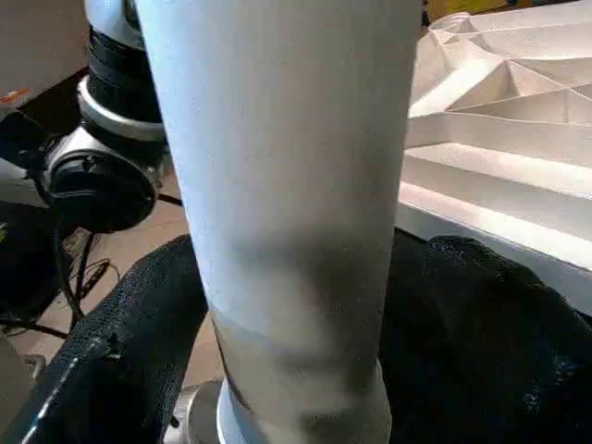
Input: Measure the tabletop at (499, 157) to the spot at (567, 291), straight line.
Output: 13 cm.
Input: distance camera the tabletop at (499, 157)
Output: 30 cm.
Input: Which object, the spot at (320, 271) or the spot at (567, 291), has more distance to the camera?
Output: The spot at (567, 291).
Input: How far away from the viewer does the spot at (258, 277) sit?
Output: 6 cm.
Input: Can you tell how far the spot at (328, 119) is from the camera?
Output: 5 cm.
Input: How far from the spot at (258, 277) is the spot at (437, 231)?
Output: 25 cm.
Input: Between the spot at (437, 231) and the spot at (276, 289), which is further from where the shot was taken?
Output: The spot at (437, 231).
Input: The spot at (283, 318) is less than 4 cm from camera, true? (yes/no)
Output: No.
